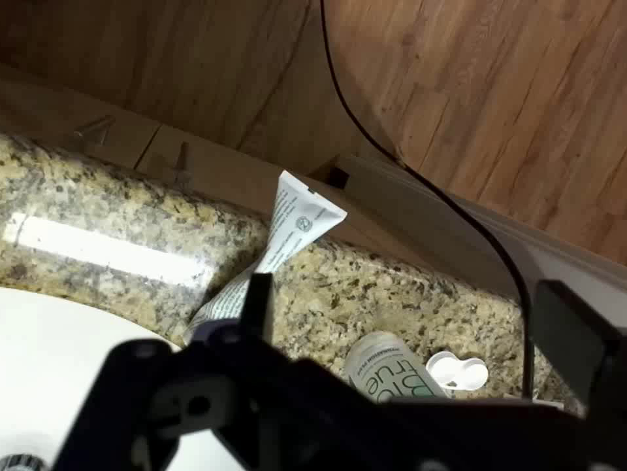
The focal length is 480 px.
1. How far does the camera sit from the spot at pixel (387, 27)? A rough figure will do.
Approx. 1181 mm
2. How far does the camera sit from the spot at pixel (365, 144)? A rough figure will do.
Approx. 1268 mm
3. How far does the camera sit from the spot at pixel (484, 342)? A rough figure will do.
Approx. 433 mm
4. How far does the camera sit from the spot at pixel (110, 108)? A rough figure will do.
Approx. 988 mm
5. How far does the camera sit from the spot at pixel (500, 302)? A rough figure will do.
Approx. 424 mm
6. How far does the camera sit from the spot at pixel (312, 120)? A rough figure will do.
Approx. 1220 mm
